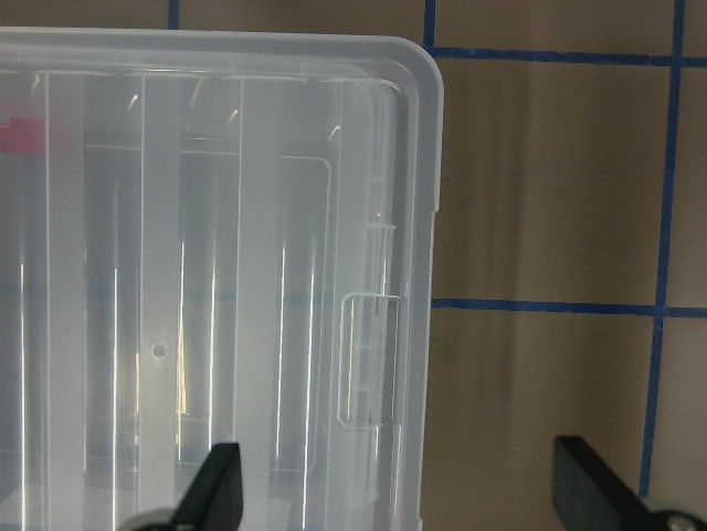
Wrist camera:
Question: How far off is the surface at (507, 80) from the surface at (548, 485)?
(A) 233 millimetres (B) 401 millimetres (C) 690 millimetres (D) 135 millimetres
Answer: B

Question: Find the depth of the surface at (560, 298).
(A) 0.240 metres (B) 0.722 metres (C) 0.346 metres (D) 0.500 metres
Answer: D

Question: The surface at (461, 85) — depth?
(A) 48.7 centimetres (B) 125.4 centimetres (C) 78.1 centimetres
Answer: A

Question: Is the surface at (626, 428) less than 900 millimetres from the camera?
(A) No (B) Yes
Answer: B

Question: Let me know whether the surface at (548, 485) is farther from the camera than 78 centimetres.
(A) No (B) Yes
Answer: A

